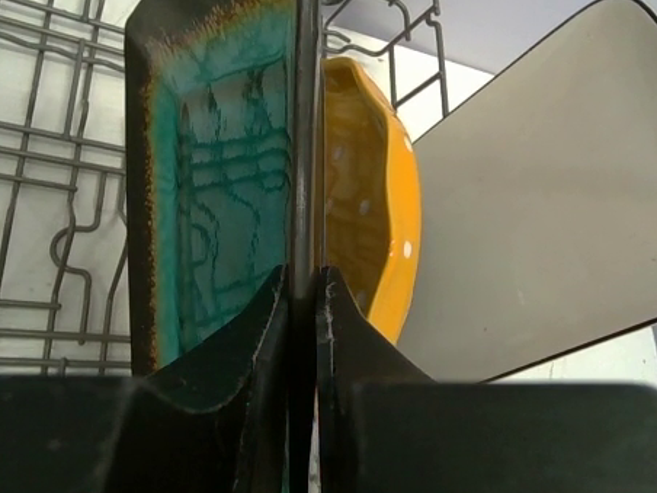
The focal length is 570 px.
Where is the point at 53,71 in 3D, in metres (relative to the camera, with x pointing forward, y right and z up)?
(0.348, -0.172, 0.109)

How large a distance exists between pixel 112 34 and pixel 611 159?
0.314m

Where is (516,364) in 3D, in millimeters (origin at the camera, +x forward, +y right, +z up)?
(273, 89, -56)

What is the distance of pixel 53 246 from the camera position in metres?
0.323

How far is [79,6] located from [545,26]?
1.290 feet

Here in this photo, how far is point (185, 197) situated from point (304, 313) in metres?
0.137

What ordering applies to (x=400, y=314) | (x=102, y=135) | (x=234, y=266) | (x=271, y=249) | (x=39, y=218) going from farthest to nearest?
(x=102, y=135) → (x=39, y=218) → (x=400, y=314) → (x=234, y=266) → (x=271, y=249)

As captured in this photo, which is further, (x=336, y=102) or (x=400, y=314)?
(x=336, y=102)

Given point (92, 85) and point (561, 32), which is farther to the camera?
point (92, 85)

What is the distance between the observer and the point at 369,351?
0.293 ft

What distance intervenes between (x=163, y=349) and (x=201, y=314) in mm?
55

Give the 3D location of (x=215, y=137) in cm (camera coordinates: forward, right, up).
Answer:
(20.2, -4.0, 3.9)

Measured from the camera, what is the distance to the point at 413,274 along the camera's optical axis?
0.221m

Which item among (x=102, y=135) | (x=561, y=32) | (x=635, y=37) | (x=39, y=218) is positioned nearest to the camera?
(x=635, y=37)

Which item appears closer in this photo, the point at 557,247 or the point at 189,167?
the point at 189,167

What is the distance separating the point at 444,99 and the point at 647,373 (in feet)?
1.257

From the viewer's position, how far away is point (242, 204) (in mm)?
185

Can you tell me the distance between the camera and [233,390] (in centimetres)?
7.1

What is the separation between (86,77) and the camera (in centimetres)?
35.5

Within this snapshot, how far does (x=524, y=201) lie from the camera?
28.9cm

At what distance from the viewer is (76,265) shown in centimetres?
32.9

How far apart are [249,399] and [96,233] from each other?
30.2 cm

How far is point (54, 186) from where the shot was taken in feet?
1.086
